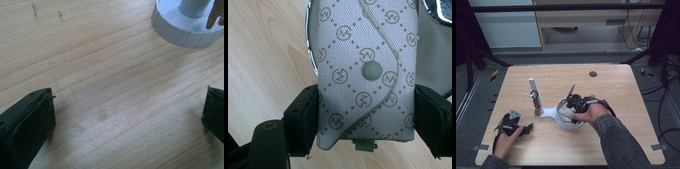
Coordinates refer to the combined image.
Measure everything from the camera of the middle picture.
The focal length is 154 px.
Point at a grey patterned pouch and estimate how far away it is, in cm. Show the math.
Pixel: (366, 71)
Opposite edges: (318, 74), (414, 74)
Apparent size = 414 - 318 = 96 px
Physical size ≈ 5.4 cm
Distance = focal length · physical size / apparent size = 154 · 5.4 / 96 = 8.7 cm
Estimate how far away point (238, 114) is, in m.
0.201
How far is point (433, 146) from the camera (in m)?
0.073
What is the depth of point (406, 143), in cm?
21.7
